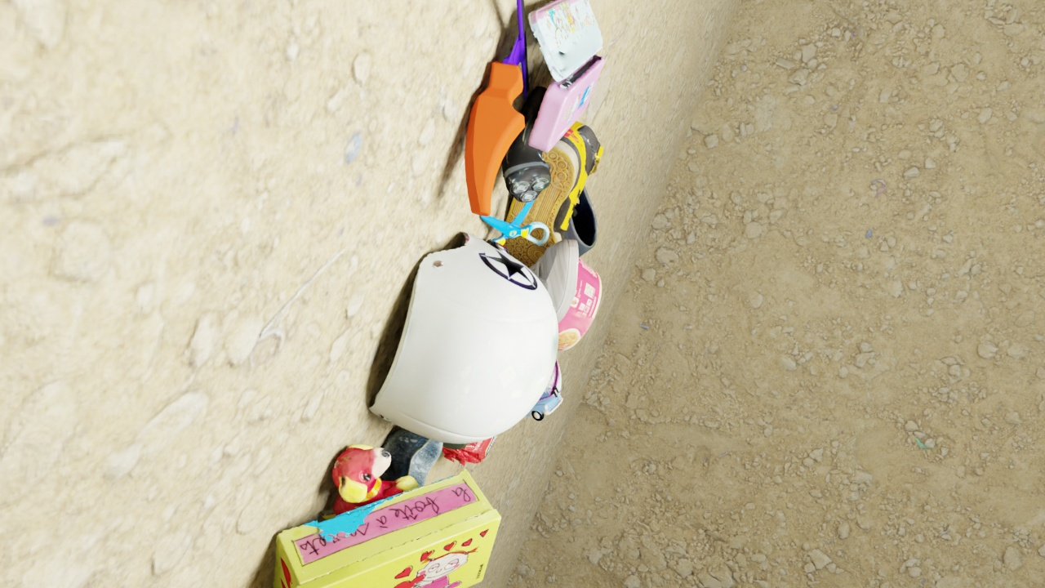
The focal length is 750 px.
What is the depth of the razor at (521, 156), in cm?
88.4
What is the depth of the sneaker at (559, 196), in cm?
102.9
